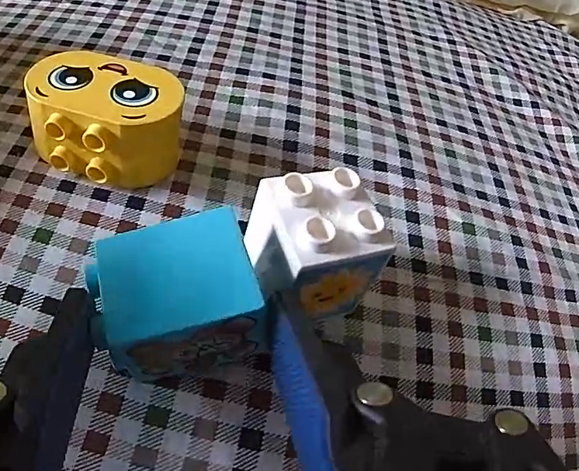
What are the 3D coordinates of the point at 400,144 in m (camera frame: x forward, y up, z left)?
(0.223, 0.042, -0.055)

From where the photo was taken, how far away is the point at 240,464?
121 millimetres

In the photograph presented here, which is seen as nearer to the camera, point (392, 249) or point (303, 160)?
point (392, 249)

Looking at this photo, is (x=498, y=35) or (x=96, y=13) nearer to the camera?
(x=96, y=13)

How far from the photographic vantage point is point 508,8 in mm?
375

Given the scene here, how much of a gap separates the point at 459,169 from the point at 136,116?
0.15 meters

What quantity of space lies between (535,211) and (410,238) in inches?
3.29

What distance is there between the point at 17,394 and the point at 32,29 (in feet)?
0.75

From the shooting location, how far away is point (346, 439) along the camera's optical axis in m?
0.07

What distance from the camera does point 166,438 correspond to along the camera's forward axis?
0.12m

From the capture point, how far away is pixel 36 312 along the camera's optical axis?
13.1cm

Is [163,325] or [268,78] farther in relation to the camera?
[268,78]

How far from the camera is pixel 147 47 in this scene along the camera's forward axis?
0.23 m

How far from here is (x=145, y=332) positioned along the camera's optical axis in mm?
106

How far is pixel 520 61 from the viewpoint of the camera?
1.037 feet

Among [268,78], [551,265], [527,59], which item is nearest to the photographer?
[551,265]

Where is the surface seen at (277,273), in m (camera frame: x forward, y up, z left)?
(0.130, -0.010, 0.003)

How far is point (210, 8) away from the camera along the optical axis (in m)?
0.27

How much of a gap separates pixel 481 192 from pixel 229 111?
127 mm

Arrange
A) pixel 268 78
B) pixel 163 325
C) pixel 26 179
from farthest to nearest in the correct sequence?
1. pixel 268 78
2. pixel 26 179
3. pixel 163 325

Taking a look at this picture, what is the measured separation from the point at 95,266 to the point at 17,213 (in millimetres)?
58

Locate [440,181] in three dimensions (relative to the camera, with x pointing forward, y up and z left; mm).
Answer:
(213, 23, -71)

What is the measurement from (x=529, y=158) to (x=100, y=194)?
0.23 metres
